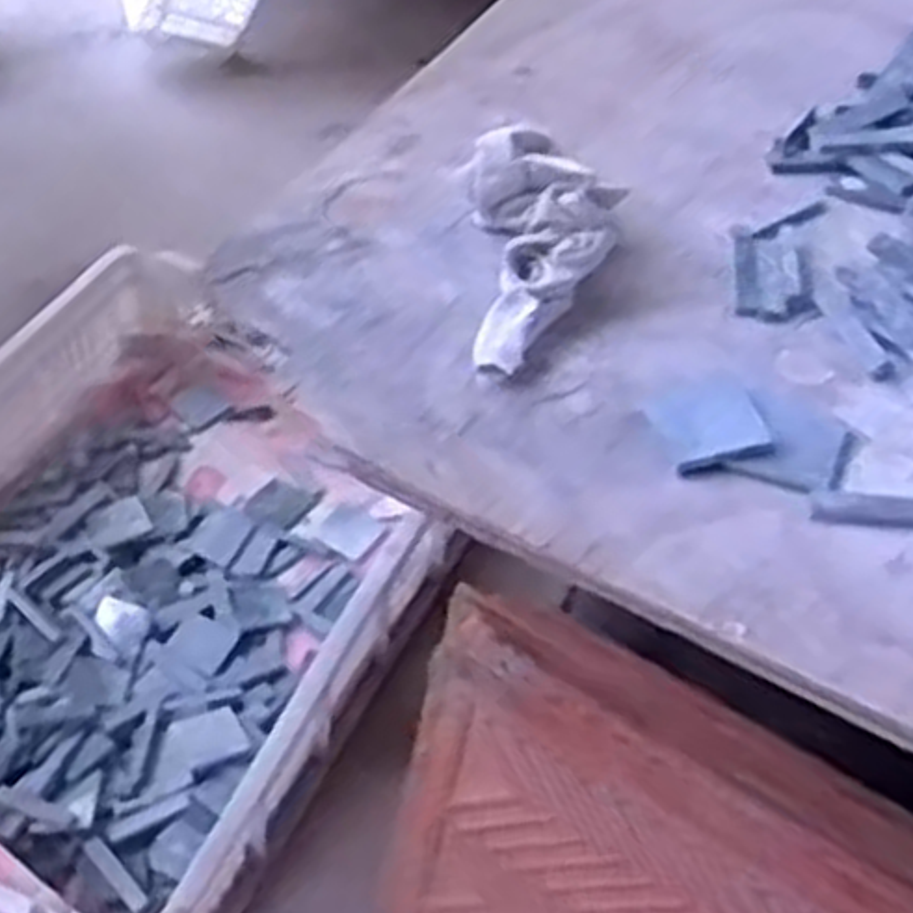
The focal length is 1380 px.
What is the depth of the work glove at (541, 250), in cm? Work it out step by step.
Edges: (498, 126), (514, 376)
Real size ~ 12.8 cm
Apparent size = sqrt((514 - 498)**2 + (376 - 126)**2) = 251 px
Depth = focal length * real size / apparent size = 1380 * 12.8 / 251 = 70.4 cm
